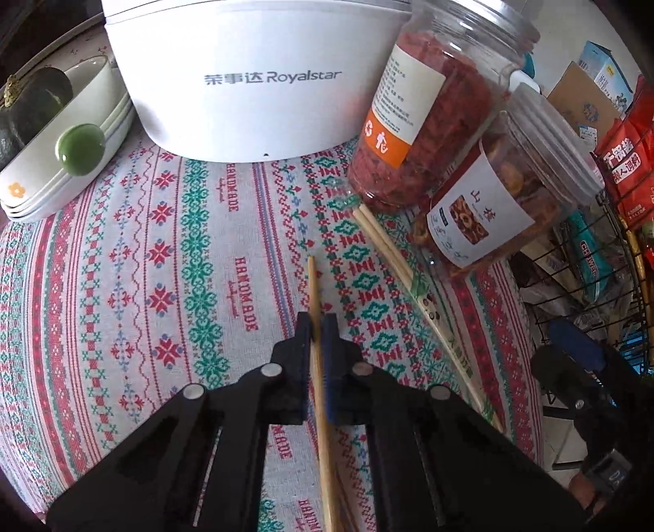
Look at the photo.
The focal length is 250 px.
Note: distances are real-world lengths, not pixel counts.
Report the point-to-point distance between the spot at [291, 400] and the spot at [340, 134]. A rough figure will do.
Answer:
16 cm
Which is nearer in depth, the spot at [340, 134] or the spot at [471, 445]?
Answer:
The spot at [471, 445]
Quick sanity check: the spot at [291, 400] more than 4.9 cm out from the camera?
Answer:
Yes
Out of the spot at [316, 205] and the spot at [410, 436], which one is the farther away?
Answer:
The spot at [316, 205]
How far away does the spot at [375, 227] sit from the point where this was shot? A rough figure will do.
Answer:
16 cm
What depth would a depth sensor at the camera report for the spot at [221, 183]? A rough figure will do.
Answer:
16 cm
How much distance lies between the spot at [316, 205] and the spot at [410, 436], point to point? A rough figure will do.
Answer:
14 cm
